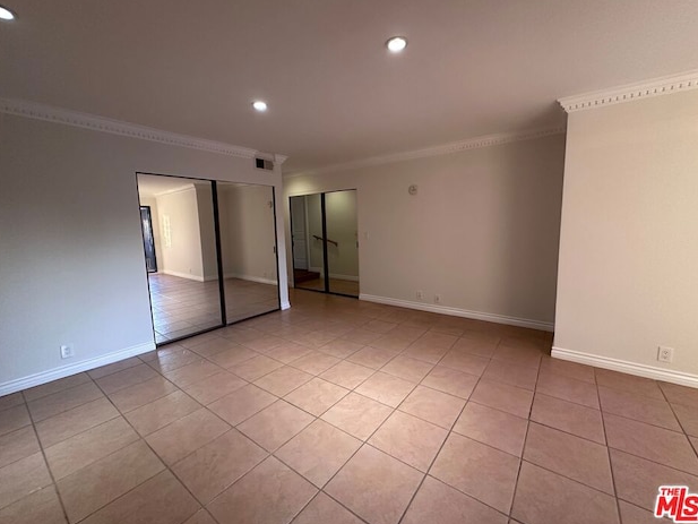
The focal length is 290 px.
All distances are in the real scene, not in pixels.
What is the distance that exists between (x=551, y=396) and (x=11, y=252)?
15.2 feet

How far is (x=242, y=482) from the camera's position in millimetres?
1634

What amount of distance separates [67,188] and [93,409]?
2.00m

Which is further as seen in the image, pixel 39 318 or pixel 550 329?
pixel 550 329

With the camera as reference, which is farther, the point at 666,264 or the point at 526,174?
the point at 526,174

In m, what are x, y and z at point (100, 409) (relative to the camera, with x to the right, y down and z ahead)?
(-1.96, 1.16, 2.35)

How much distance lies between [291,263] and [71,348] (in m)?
3.94

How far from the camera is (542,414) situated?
2.09 m

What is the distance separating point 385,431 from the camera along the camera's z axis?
6.48 ft

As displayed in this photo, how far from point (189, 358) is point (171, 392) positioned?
2.27ft

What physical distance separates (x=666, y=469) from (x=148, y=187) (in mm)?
5337

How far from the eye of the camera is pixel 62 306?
9.24ft

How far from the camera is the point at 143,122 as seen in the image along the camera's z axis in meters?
3.02

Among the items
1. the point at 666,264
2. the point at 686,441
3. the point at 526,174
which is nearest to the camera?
the point at 686,441

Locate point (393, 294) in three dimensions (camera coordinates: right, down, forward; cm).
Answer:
(77, 56, 495)

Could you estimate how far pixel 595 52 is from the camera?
1864 millimetres

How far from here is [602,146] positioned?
249 centimetres

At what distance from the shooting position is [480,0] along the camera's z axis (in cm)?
141

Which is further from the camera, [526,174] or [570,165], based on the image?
[526,174]

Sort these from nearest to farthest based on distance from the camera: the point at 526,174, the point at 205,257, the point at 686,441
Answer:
the point at 686,441 < the point at 526,174 < the point at 205,257

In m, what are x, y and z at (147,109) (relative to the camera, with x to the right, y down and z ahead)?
(-1.83, -1.39, 2.66)

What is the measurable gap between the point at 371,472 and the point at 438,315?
3.01 m

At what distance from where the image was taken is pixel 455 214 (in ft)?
13.5
